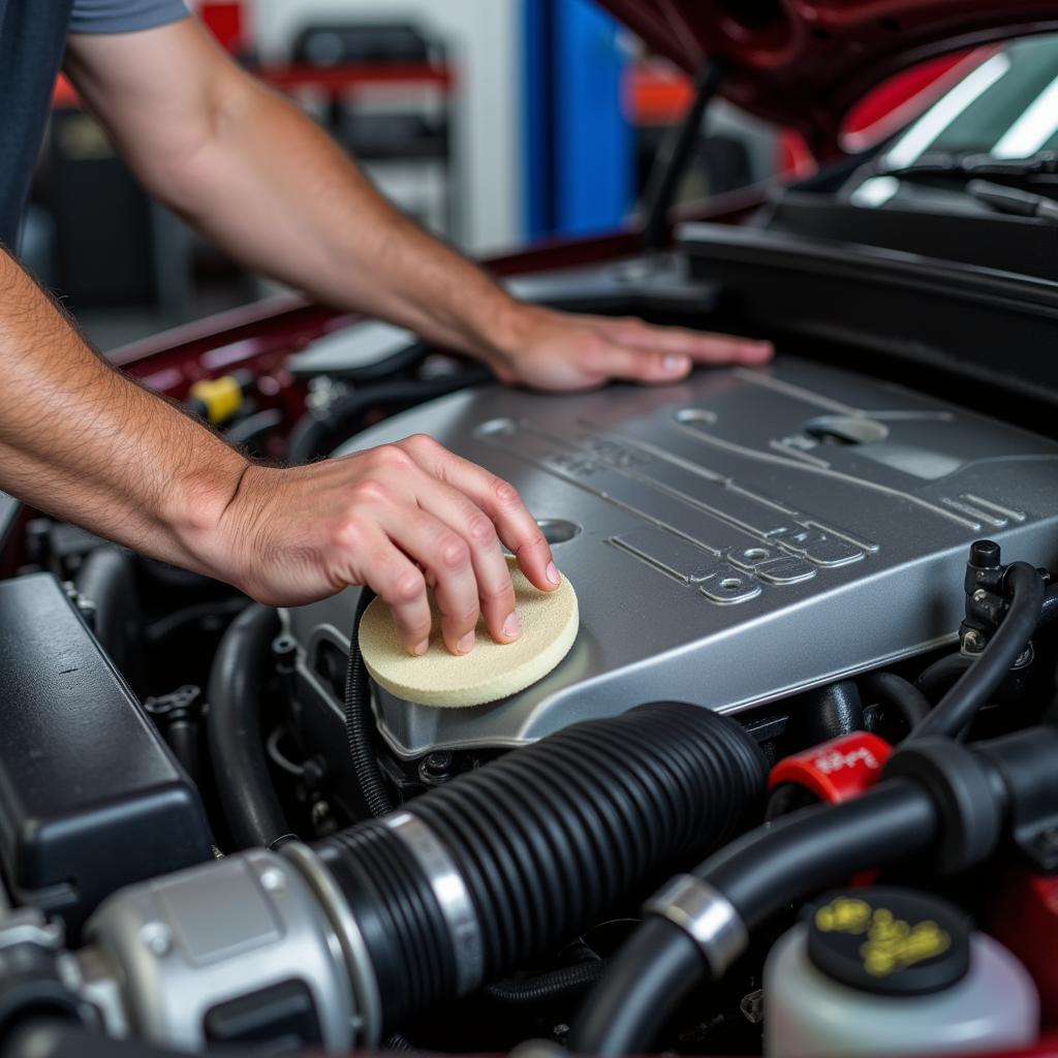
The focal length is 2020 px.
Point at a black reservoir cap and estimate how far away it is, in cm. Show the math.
Location: (890, 941)
Edges: (809, 931), (968, 953)
Apparent size = sqrt((968 - 809)^2 + (953 - 931)^2) = 161 px
Real size ≈ 6.6 cm
Distance from the camera = focal length * real size / apparent size = 2020 * 6.6 / 161 = 82.8 cm
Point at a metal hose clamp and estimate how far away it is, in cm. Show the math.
Location: (444, 894)
Edges: (408, 811), (480, 981)
Apparent size = sqrt((480 - 408)^2 + (981 - 811)^2) = 185 px
Real size ≈ 8.4 cm
Distance from the camera = focal length * real size / apparent size = 2020 * 8.4 / 185 = 91.7 cm
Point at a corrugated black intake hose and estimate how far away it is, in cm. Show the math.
Location: (540, 845)
Edges: (363, 934), (753, 741)
Apparent size = sqrt((753 - 363)^2 + (934 - 741)^2) = 435 px
Real size ≈ 20.3 cm
Distance from the camera = focal length * real size / apparent size = 2020 * 20.3 / 435 = 94.3 cm
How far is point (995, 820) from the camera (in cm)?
89.1
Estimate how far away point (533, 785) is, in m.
0.950
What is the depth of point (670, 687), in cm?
102.2
